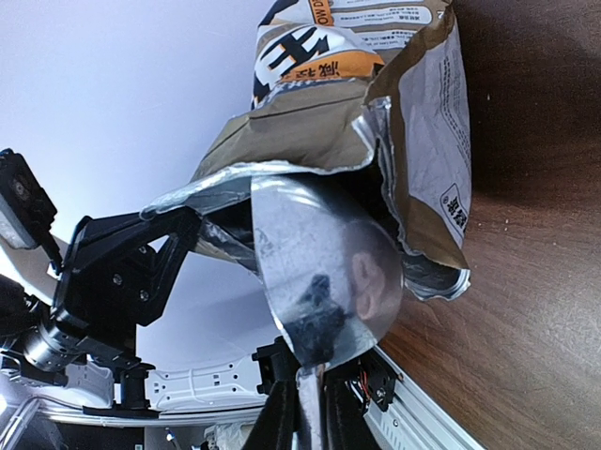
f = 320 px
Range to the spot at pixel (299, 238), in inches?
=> 3.5 inches
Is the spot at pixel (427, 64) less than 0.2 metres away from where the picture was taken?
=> yes
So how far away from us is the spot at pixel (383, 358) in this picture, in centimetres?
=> 39.0 centimetres
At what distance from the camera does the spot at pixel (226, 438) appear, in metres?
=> 0.582 metres
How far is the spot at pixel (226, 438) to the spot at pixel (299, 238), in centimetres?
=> 70.5 centimetres
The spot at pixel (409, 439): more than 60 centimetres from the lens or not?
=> no
